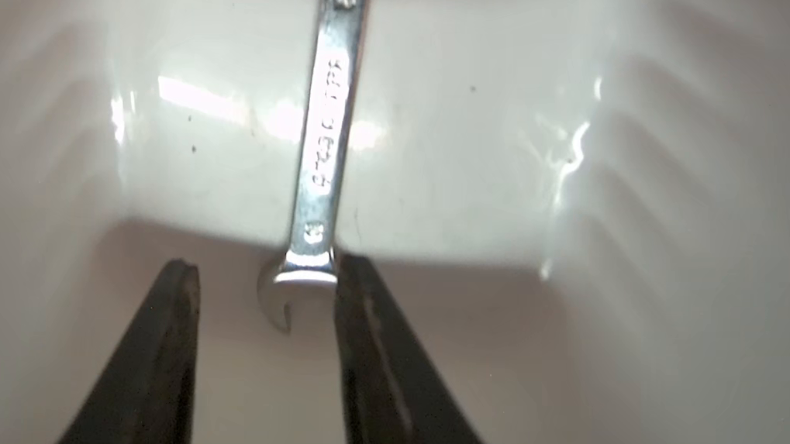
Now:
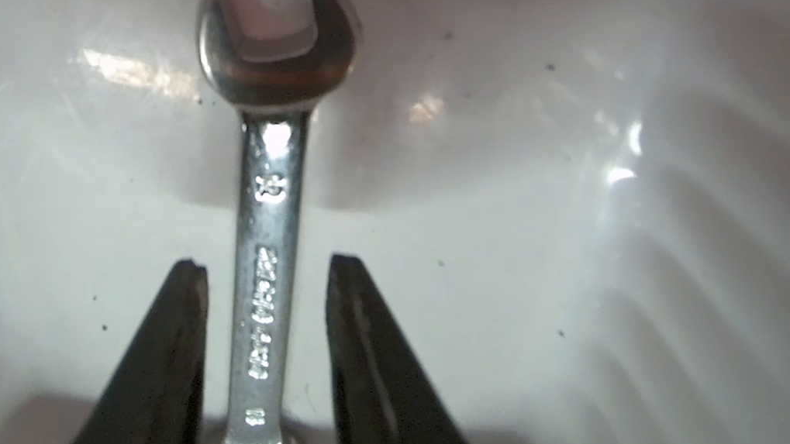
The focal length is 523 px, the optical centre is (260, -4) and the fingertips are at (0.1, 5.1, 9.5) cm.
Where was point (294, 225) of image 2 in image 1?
[362, 33]
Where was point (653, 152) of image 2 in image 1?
out of view
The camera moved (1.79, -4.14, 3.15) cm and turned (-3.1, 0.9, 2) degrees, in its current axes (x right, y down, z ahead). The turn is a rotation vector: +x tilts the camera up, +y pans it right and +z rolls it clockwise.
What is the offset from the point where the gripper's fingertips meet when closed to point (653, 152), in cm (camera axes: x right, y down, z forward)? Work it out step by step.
In image 1: out of view, so can't triangulate
Depth: about 9.4 cm
Right of the camera: about 7.1 cm
Down from the camera: about 2.6 cm
From the fingertips = (right, down, depth) - fingertips = (7.1, 2.6, 9.4) - (0.1, 5.1, 9.5) = (7.0, -2.5, -0.1) cm
Between the fingers? no
